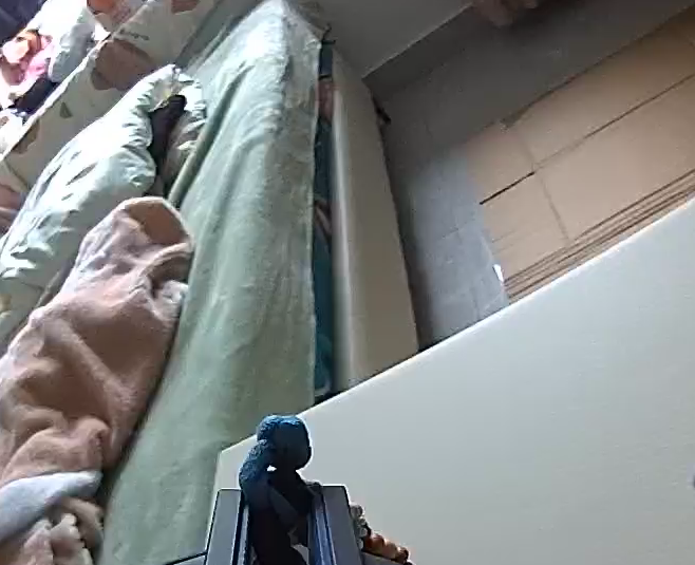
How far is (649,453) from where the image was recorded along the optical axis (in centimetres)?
23.4

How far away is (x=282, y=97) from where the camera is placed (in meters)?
0.992

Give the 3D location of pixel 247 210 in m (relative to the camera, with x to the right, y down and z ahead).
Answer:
(-0.108, -0.080, 0.708)

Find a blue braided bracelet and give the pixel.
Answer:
(282, 452)

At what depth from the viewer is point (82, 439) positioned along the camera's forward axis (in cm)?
49.3

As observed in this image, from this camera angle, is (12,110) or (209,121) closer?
(209,121)

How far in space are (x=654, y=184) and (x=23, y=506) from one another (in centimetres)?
94.4

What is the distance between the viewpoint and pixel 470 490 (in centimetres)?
28.0

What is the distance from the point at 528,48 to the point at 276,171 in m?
0.946

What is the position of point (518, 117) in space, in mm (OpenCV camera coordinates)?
(360, -347, 1304)

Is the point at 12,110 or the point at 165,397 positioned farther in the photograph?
the point at 12,110

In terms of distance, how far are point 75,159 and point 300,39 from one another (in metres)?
0.550

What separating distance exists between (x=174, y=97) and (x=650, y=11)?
101.4 cm

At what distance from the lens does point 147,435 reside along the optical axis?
496 mm

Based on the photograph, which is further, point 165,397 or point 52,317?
point 52,317

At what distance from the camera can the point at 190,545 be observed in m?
0.376

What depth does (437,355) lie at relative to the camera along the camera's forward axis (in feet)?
1.154

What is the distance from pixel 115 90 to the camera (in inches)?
67.30
